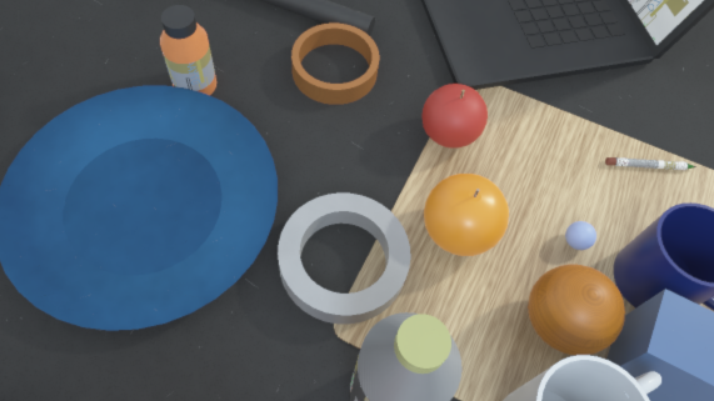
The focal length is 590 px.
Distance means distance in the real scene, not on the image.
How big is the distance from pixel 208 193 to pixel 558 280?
1.022ft

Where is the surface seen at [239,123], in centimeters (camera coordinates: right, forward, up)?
(-11.4, 56.7, 7.5)

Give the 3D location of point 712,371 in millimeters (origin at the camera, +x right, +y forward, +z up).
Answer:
(245, 424, -119)

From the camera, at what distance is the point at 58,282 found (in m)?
0.484

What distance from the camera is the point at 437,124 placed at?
1.813 feet

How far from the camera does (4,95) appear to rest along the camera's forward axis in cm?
58.6

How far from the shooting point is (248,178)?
0.546 meters

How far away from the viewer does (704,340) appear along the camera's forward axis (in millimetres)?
434

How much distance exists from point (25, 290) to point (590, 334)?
0.444m

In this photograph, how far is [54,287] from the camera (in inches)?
18.91

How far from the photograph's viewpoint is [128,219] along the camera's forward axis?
526 millimetres

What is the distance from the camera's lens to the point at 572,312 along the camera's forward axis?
0.448 metres

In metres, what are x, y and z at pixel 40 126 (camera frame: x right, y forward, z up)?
(-0.313, 0.571, 0.073)

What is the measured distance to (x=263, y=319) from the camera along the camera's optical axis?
0.496m
